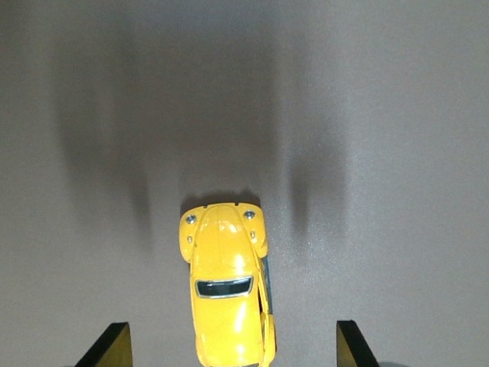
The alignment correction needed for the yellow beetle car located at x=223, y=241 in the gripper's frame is 1 cm to the left and 3 cm up.
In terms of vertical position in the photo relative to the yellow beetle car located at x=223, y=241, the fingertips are further down.
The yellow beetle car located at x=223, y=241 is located 4 cm from the end effector's fingertips.
